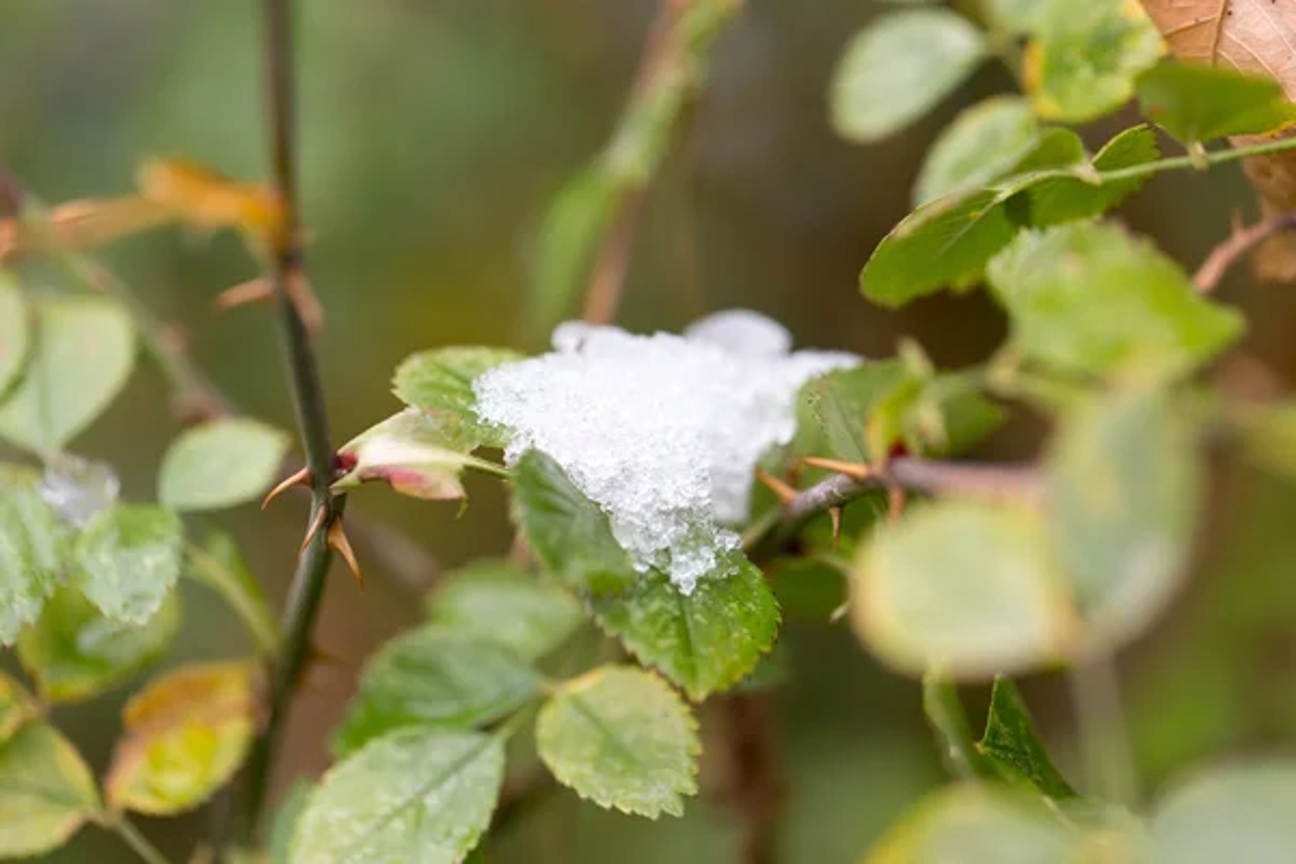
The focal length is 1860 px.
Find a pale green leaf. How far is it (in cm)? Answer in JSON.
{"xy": [1124, 508], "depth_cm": 15.5}
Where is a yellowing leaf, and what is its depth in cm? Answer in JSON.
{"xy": [182, 739], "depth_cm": 27.3}
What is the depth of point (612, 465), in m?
0.225
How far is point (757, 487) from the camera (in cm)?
25.9
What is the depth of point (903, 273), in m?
0.225
